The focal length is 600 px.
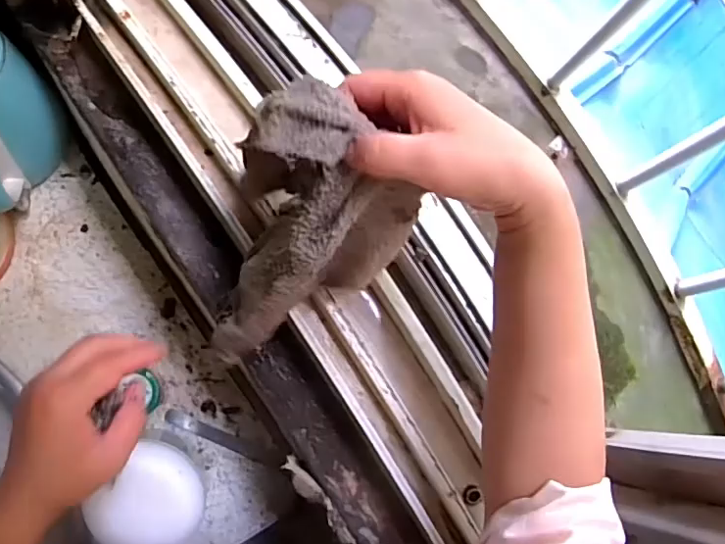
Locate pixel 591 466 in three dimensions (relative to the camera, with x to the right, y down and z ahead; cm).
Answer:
(14.3, 11.0, 32.8)

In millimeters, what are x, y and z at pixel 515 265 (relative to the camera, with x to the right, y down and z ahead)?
(84, -3, 320)

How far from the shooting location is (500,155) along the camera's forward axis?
11.36 inches

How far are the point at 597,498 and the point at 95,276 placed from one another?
54.1cm

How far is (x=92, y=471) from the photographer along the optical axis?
0.304m

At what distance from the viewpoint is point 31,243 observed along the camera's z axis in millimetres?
603

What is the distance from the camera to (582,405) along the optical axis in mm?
324

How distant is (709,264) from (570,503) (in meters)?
0.660

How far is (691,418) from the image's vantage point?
1.856ft

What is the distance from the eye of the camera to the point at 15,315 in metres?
0.584

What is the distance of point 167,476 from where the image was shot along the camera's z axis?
0.461m

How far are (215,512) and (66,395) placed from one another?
36.2cm

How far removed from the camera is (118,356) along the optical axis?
1.060 feet

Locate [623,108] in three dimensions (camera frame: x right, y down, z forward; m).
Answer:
(0.392, -0.224, 0.792)

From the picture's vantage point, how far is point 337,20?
53.4cm
